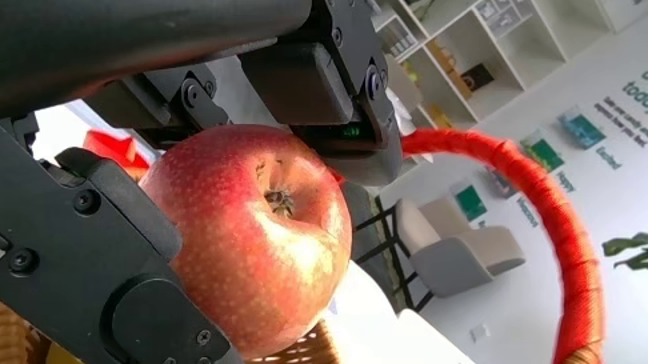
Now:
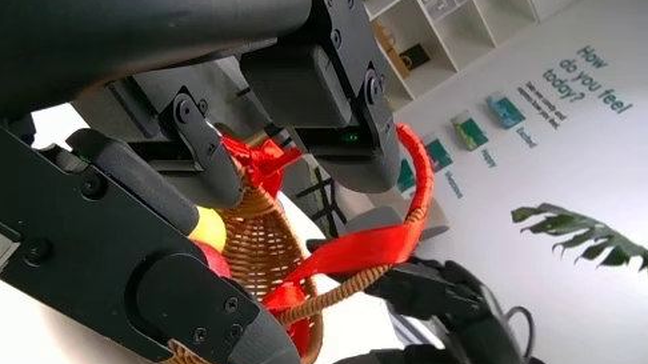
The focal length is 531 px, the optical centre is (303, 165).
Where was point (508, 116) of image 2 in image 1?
[586, 135]
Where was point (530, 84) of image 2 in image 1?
[608, 100]
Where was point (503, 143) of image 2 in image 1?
[581, 165]
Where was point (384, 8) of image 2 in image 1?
[442, 28]
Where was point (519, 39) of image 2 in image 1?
[592, 52]
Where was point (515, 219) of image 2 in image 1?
[607, 252]
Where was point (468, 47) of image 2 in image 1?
[536, 63]
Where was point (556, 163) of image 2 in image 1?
[646, 185]
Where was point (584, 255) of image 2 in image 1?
out of view
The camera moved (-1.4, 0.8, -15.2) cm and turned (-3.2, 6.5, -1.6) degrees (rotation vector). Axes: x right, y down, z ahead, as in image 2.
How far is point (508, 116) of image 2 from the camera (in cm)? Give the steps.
In image 1: (586, 135)
Lens distortion: small
Without the rotation = (586, 135) rotated by (3.2, -6.5, 1.6) degrees = (515, 114)
Disparity in x = 515 - 508 = 7 px, too small to triangulate
Depth by eye: about 347.8 cm
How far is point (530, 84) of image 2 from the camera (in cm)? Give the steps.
In image 1: (608, 100)
Lens distortion: small
Without the rotation = (608, 100) rotated by (3.2, -6.5, 1.6) degrees = (536, 81)
Disparity in x = 536 - 530 = 6 px, too small to triangulate
Depth by eye: about 351.5 cm
